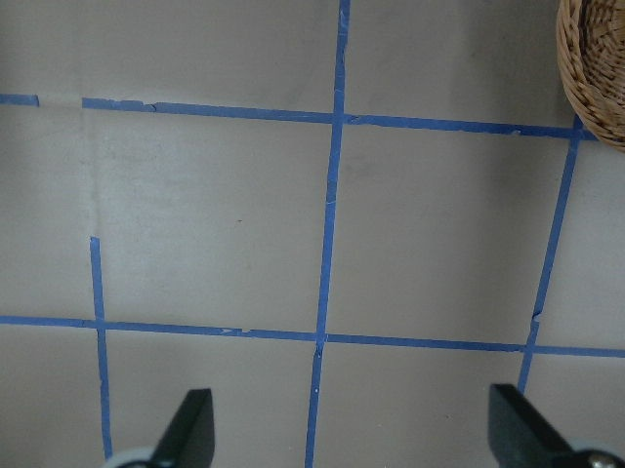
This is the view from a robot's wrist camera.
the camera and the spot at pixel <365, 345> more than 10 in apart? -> Yep.
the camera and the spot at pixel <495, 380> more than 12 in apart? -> Yep.
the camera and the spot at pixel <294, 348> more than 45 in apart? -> Nope.
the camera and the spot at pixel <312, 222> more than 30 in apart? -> Nope.
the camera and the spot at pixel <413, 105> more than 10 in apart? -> Yep.
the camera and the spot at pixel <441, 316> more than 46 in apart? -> Nope.
